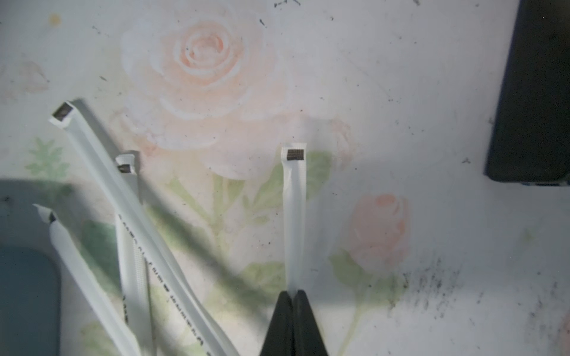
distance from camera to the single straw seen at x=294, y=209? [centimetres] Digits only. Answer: 12.7
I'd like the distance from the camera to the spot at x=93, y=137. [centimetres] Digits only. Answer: 11.7
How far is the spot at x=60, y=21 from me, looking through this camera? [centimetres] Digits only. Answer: 12.0
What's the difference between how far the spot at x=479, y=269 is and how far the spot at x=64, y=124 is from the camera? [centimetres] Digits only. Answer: 2.0
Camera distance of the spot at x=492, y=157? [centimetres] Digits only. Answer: 13.5
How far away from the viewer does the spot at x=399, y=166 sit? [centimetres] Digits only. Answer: 13.4
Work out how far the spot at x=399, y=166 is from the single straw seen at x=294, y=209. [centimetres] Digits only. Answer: 7.5
